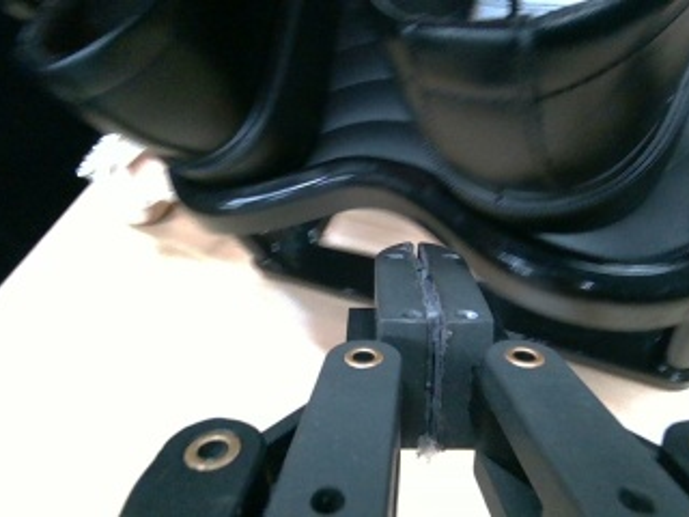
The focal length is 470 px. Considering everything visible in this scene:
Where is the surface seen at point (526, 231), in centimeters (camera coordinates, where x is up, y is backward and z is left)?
(0.9, -15.3, -6.1)

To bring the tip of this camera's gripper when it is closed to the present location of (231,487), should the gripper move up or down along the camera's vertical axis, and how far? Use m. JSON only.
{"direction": "down", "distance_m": 0.018}

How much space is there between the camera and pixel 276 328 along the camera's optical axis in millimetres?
310

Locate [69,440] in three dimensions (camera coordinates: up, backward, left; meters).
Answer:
(-0.123, -0.328, 0.185)

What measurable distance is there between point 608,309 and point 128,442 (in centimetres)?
29.6

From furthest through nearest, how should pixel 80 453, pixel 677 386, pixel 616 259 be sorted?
pixel 80 453, pixel 677 386, pixel 616 259

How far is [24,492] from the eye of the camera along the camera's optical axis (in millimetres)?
320

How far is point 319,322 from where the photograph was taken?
0.981 ft

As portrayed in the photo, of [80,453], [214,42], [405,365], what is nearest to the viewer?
[405,365]

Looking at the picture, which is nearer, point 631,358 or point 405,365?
point 405,365

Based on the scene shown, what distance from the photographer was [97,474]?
30.4 cm

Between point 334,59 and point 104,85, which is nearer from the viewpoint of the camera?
point 104,85

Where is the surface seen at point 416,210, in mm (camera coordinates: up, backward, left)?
(19, -178, -28)

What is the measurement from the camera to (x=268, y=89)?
0.192m

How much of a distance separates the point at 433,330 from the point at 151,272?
35.3 cm

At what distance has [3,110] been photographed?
95.8 cm

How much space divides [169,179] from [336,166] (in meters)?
0.100

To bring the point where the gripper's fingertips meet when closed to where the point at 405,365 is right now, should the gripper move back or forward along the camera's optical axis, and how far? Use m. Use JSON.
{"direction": "back", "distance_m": 0.031}

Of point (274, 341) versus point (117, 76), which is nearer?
point (117, 76)

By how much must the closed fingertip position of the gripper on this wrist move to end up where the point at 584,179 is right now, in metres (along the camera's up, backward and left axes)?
(0.031, -0.027, -0.057)

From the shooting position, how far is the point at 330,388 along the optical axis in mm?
65

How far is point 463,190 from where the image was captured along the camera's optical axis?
163 millimetres

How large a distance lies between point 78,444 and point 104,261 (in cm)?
15.9

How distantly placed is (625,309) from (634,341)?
0.304 ft

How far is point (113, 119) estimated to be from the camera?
0.557ft

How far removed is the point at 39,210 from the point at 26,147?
134 mm

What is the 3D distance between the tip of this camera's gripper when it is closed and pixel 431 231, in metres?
0.070
